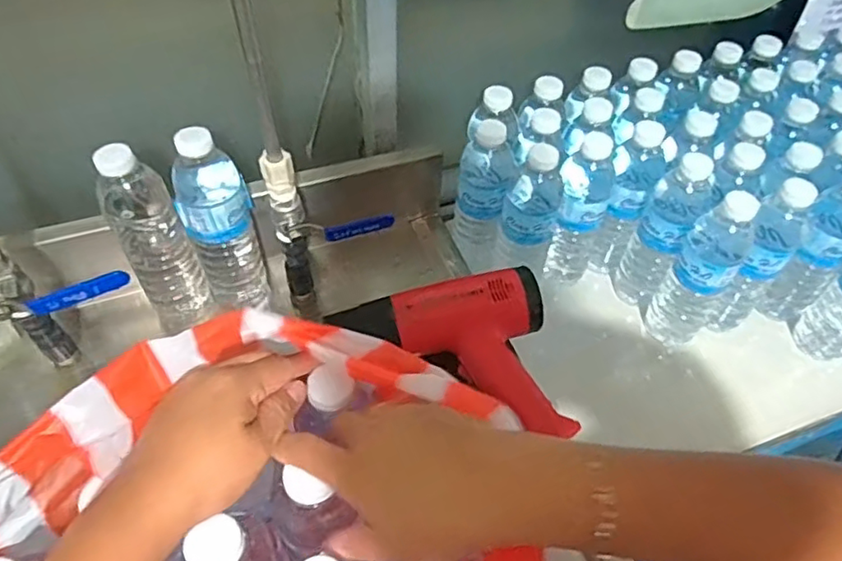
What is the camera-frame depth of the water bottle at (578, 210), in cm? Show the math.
Edges: (595, 131), (568, 286)
Physical span parallel to the image plane ≈ 18.3 cm
Span in the image = √((595 - 568)² + (286 - 131)²) = 157 px
Focal length ≈ 600 px
Depth = focal length × physical span / span in the image = 600 × 18.3 / 157 = 69.9 cm
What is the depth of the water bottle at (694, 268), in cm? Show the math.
Edges: (747, 192), (662, 343)
Physical span parallel to the image plane ≈ 18.5 cm
Span in the image = √((747 - 662)² + (343 - 192)²) = 173 px
Depth = focal length × physical span / span in the image = 600 × 18.5 / 173 = 64.2 cm
